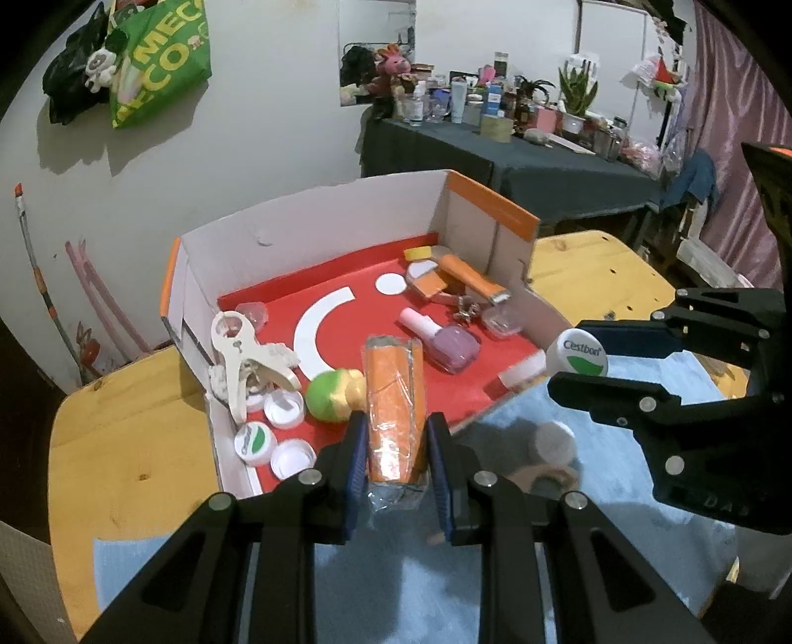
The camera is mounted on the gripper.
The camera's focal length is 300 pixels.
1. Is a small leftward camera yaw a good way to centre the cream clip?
yes
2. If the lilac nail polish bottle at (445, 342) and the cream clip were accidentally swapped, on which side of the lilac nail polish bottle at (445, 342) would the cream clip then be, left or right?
right
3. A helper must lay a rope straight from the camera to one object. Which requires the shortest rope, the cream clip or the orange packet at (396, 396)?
the orange packet
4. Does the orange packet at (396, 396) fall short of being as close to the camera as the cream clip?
no
